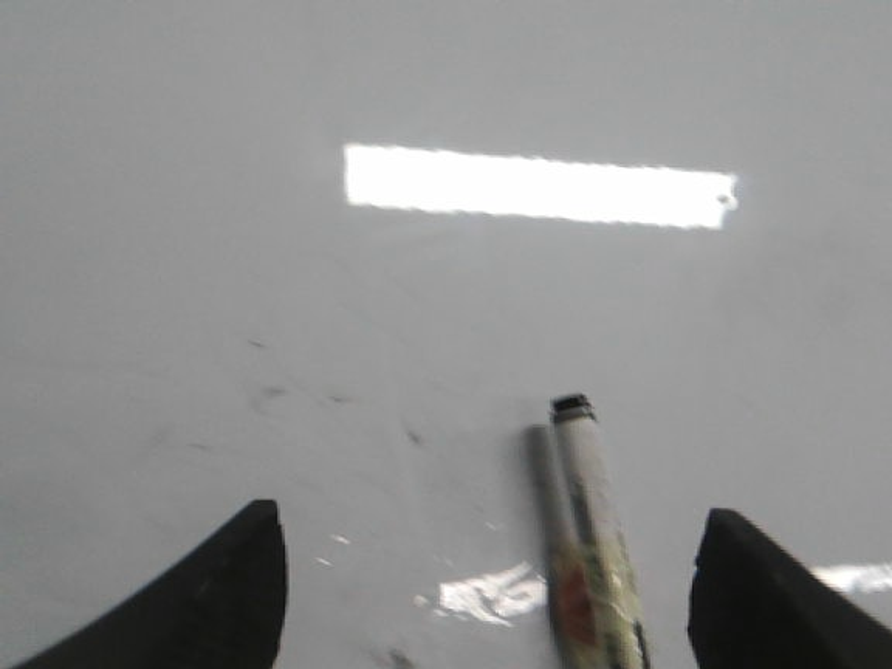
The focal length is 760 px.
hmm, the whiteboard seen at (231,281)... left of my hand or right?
left
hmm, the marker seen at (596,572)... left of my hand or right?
right
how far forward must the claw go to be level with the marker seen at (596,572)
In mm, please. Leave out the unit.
117
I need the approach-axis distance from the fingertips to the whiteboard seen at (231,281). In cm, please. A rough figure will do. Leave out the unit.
15
